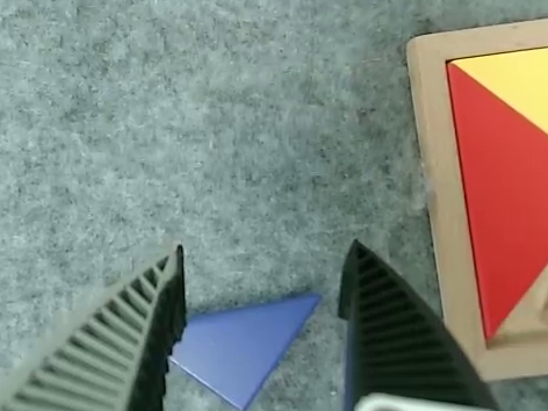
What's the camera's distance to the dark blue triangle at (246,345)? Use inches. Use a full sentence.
In this image, the depth of the dark blue triangle at (246,345) is roughly 7.3 inches.
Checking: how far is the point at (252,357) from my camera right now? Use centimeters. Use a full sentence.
The estimated depth of the point at (252,357) from the camera is 18.5 centimeters.
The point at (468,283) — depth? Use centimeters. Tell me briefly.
The depth of the point at (468,283) is 18.8 centimeters.
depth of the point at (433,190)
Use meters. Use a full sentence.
The camera sees the point at (433,190) at a depth of 0.189 meters.
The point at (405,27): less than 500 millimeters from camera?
yes
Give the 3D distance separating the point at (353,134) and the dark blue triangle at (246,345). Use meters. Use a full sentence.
The Euclidean distance from the point at (353,134) to the dark blue triangle at (246,345) measures 0.085 meters.
